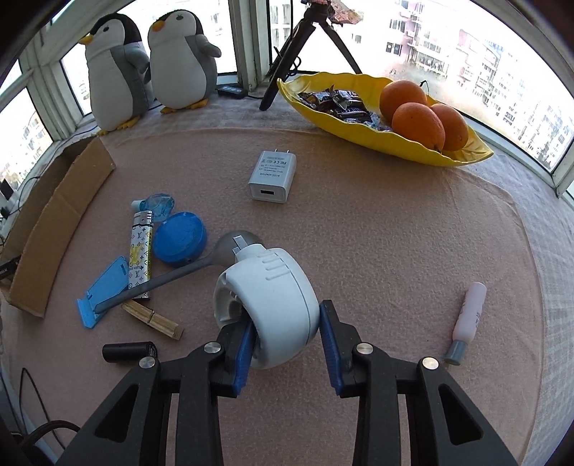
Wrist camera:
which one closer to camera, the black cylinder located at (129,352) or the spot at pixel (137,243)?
The black cylinder located at (129,352) is closest.
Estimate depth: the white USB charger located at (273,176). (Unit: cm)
I'd estimate 18.5 centimeters.
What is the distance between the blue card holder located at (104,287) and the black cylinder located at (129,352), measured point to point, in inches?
I'd say 3.0 inches.
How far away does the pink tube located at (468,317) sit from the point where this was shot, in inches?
4.9 inches from the camera.
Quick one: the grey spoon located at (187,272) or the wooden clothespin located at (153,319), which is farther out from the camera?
The grey spoon.
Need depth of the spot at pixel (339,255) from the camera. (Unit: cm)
That's 17.2 centimeters.
